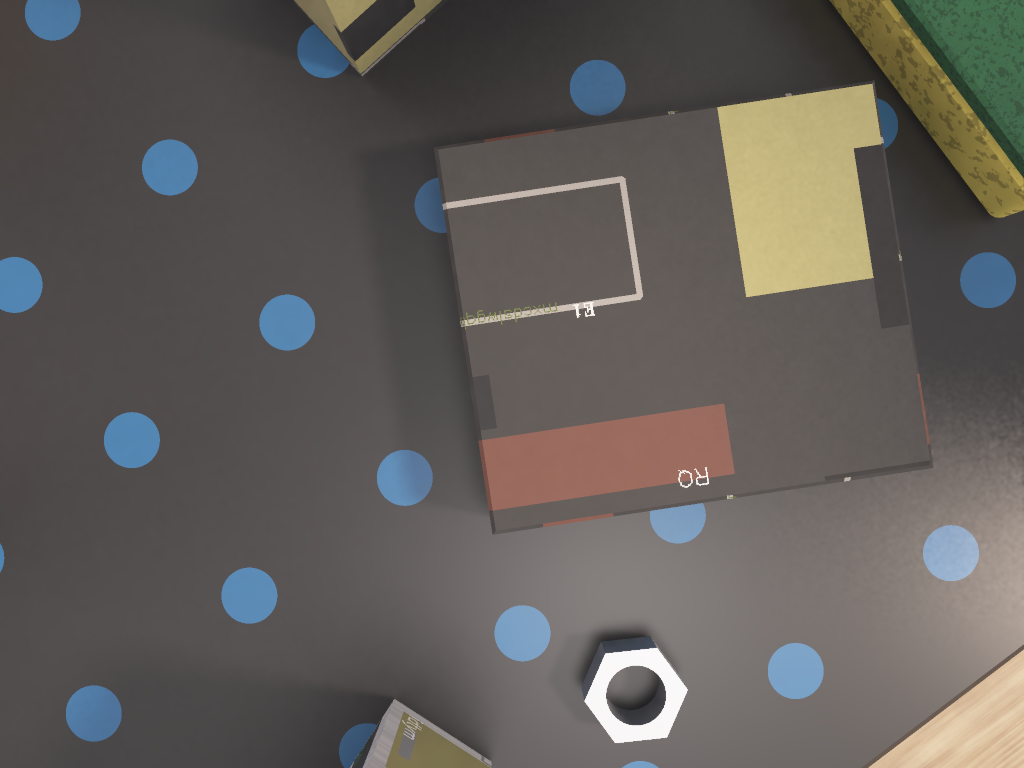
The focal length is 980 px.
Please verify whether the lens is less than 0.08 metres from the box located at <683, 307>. no
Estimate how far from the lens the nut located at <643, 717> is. 0.212 metres
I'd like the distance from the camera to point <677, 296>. 0.192 metres
